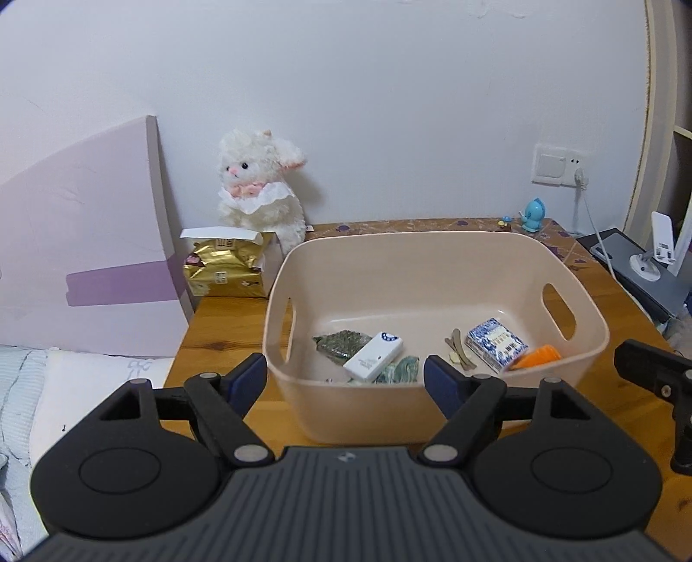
- Point to a leaning purple board.
= (x=82, y=259)
